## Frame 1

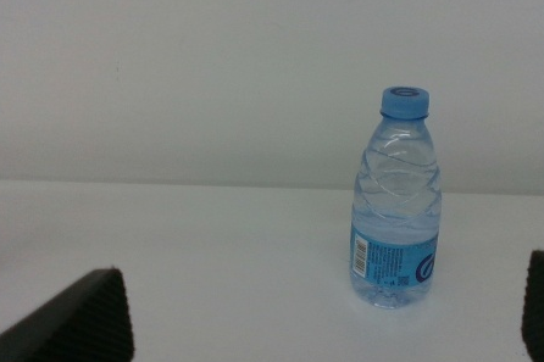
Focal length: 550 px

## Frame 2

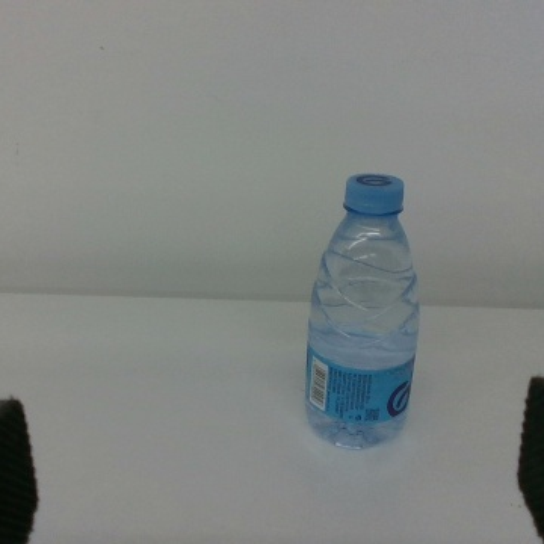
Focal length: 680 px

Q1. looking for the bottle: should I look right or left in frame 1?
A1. right

